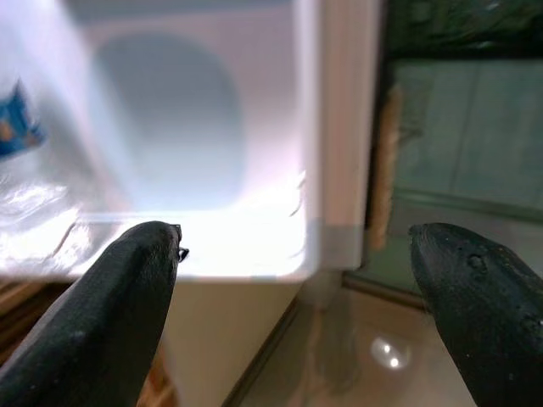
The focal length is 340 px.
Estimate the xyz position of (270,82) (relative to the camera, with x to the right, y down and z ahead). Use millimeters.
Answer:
(0, -84, 250)

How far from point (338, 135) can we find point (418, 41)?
2.511 feet

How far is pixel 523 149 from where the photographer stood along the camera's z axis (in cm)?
84.5

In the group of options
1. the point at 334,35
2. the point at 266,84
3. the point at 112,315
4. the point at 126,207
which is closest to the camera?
the point at 112,315

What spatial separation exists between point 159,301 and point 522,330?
2.92 inches

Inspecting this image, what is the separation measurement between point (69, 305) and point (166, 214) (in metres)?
0.268

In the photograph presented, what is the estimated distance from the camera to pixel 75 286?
66 millimetres

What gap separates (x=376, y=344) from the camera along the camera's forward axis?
0.928m

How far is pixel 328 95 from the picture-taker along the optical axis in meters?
0.208

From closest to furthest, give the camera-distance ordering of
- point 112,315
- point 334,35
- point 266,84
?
point 112,315
point 334,35
point 266,84

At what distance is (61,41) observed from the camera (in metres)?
0.265

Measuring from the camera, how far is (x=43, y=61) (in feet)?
0.899

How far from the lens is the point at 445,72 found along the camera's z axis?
32.72 inches

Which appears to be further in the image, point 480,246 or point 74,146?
point 74,146

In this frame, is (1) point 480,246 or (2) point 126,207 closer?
(1) point 480,246

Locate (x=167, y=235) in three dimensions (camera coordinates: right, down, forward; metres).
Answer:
(-0.026, 0.009, 0.089)

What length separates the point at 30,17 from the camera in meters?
0.259

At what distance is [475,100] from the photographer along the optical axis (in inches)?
33.10

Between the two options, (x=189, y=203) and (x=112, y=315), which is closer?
(x=112, y=315)

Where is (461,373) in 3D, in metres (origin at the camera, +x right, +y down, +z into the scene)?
(0.044, 0.040, 0.079)

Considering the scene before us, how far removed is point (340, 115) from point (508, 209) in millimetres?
862

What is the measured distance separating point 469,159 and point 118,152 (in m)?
0.876

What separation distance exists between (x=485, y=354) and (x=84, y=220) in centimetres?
31.2
